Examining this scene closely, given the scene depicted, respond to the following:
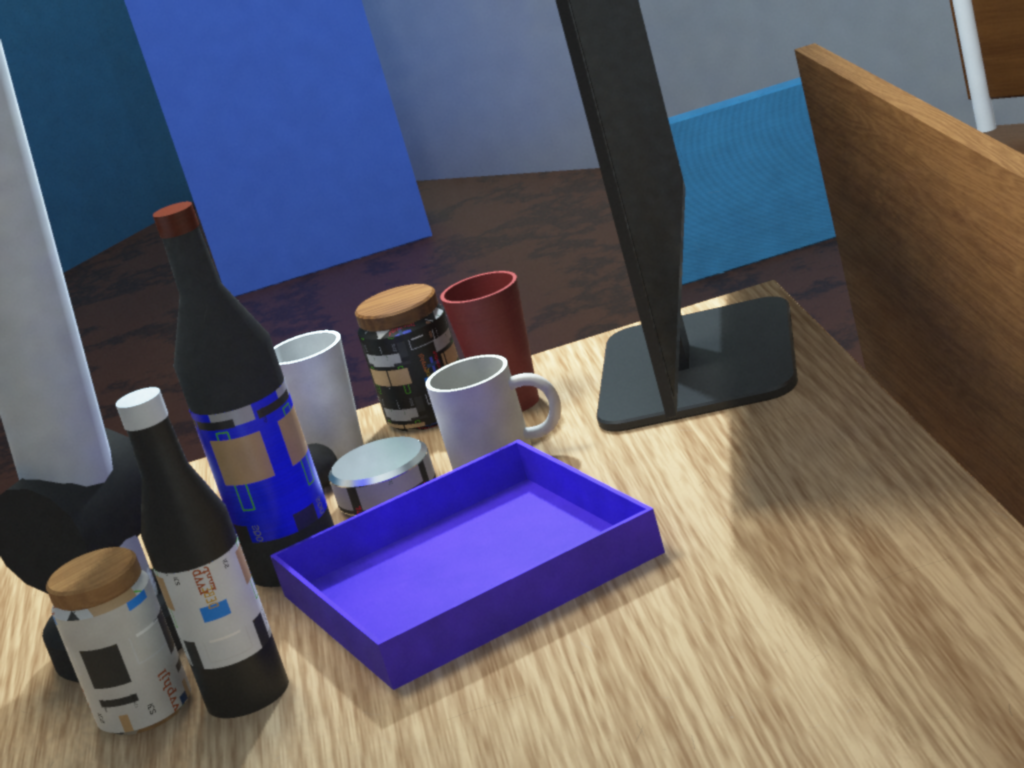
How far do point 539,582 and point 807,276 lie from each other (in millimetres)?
2613

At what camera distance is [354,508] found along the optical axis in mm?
1573

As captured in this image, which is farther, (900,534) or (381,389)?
(381,389)

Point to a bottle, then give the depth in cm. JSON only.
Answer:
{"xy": [201, 569], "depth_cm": 128.4}

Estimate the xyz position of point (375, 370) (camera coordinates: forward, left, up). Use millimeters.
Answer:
(1711, 121, 12)

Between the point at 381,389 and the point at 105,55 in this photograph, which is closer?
the point at 381,389

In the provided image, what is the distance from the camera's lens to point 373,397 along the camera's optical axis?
3896mm

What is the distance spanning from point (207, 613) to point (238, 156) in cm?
352.9

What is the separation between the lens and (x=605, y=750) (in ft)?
3.807

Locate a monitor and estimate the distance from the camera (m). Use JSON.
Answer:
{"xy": [651, 239], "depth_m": 1.485}

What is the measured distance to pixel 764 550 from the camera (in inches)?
52.73

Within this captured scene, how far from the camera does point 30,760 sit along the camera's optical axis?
1.348 metres

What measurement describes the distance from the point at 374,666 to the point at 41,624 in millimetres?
371

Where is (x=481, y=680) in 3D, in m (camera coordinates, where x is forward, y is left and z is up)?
(1.279, 0.020, -0.196)

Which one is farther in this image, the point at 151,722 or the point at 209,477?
the point at 209,477

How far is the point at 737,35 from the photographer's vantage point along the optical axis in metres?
4.606

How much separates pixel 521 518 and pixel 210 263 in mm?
305

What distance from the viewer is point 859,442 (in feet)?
4.779

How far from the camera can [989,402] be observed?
1.512m
